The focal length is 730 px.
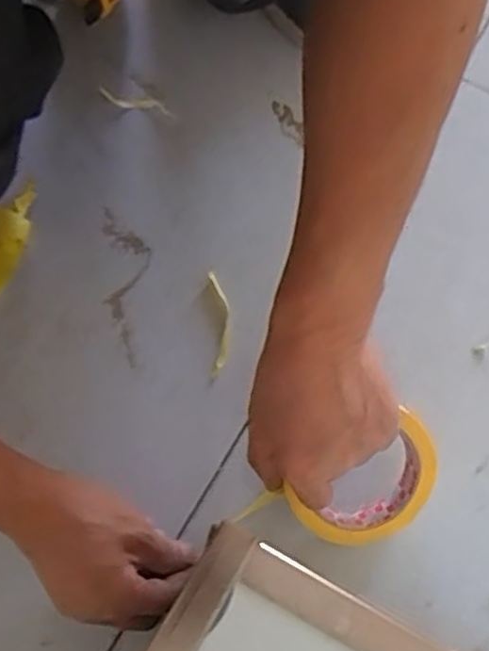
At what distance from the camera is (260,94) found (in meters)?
0.63

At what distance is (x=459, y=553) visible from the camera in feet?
1.69

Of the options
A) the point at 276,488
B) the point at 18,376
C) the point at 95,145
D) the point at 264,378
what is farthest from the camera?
the point at 95,145

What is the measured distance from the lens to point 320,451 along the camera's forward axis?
0.42 meters

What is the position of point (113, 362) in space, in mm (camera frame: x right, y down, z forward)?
(-100, 29, 559)

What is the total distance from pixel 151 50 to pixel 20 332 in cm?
27.6

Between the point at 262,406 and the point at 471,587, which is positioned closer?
the point at 262,406

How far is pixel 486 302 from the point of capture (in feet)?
1.90

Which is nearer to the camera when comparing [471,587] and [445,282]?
[471,587]

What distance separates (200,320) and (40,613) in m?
0.24

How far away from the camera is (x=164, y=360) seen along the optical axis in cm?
55.7

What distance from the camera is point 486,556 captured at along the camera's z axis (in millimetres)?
512

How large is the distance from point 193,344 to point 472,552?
256mm

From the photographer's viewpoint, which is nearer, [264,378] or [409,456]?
[264,378]

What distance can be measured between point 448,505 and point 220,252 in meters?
0.26

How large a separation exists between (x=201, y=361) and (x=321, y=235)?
20.6 centimetres

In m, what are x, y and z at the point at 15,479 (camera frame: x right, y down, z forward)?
(-0.130, 0.088, 0.411)

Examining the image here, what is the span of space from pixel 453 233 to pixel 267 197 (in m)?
0.15

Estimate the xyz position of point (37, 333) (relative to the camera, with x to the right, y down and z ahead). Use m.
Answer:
(-0.158, 0.008, 0.563)

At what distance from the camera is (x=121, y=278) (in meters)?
0.58

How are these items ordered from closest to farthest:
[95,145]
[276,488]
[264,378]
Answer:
1. [264,378]
2. [276,488]
3. [95,145]

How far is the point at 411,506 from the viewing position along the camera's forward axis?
486mm

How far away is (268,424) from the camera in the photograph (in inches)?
17.22
